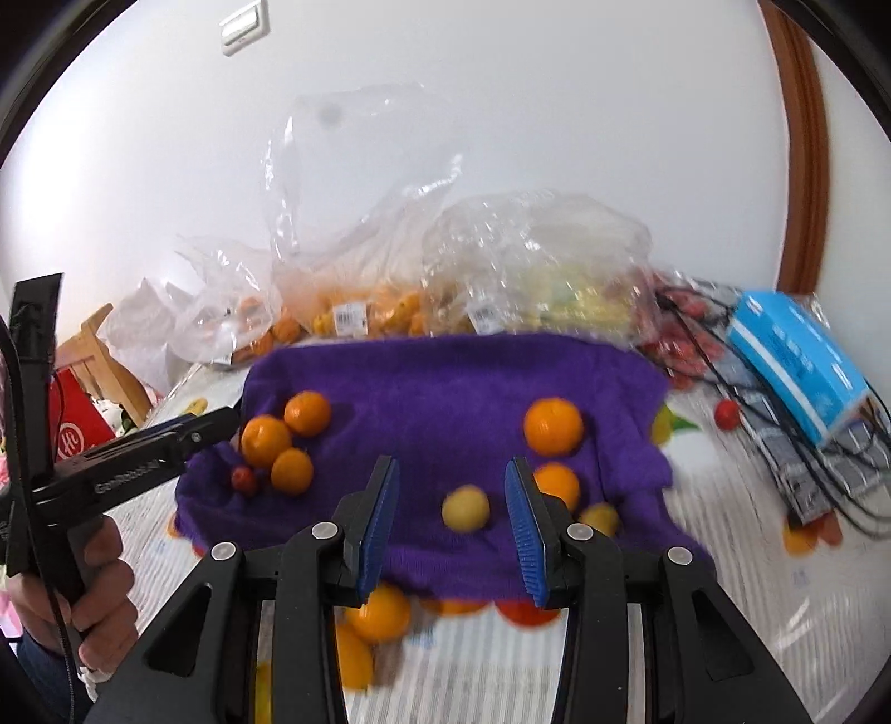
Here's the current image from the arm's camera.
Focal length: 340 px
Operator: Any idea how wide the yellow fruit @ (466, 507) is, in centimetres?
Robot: Looks like 2.8 centimetres.
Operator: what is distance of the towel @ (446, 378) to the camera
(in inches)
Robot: Depth: 12.3 inches.
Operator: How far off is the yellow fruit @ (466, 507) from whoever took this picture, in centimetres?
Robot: 18.5 centimetres or so.
